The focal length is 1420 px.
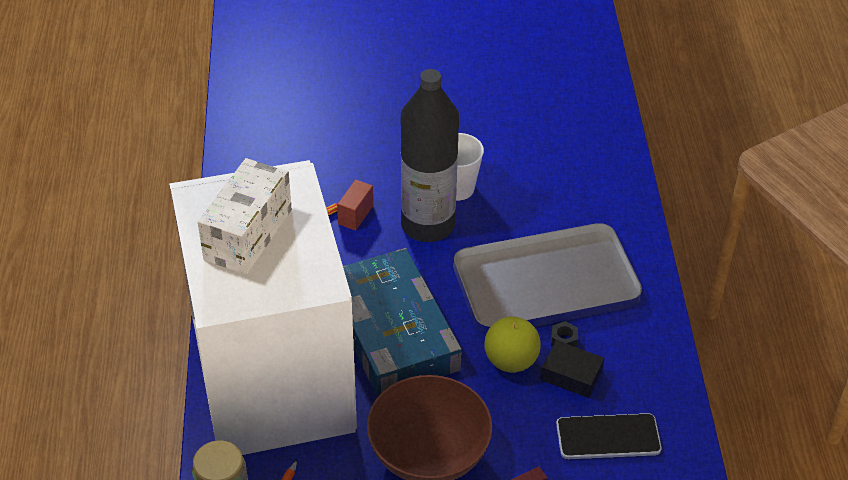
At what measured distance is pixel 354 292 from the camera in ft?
6.98

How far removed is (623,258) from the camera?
2239 millimetres

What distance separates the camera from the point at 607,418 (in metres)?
2.03

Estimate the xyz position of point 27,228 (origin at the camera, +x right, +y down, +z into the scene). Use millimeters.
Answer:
(-899, -26, 3213)

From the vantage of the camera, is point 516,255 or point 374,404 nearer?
point 374,404

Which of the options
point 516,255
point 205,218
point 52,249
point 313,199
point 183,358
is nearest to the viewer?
point 205,218

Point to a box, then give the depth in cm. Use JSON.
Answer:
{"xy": [398, 322], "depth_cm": 208.8}

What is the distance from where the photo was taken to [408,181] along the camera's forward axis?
2.19 meters

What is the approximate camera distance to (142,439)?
2823 mm

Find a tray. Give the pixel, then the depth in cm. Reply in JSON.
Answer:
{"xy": [547, 277], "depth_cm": 221.8}

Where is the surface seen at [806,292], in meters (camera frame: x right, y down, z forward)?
(0.839, 0.115, 3.106)

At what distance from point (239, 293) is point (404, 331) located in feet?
1.12

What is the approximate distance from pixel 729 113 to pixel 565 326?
1543mm

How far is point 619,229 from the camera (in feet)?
7.53

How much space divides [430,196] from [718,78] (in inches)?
63.71

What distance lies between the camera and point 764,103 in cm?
353.0

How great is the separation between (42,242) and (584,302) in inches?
58.80

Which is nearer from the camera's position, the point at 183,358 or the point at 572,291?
the point at 572,291

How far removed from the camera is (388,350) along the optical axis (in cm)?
205.2
